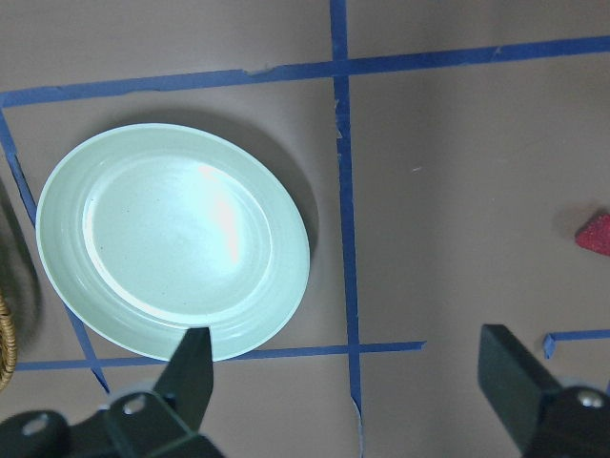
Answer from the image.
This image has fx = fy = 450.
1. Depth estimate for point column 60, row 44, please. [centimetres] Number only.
28.2
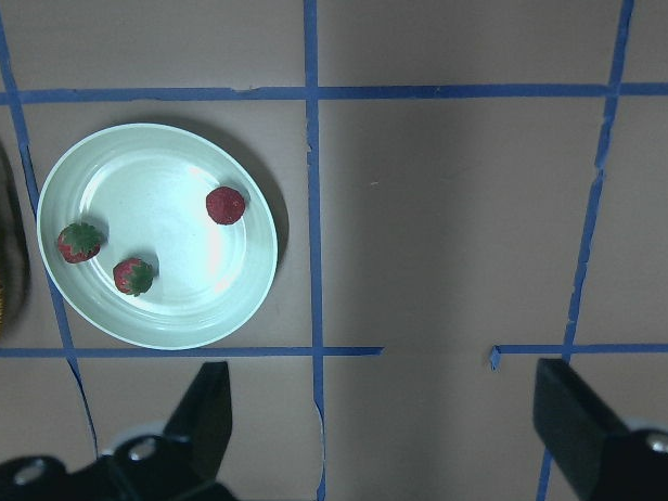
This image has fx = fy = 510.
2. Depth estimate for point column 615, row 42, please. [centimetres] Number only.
38.2
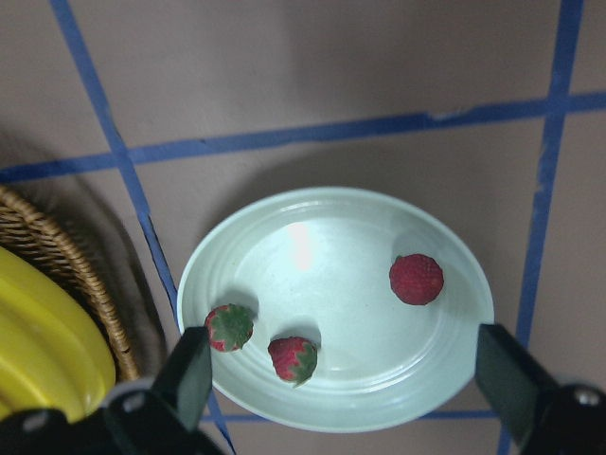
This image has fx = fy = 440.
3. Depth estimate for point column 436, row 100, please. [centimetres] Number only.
22.5
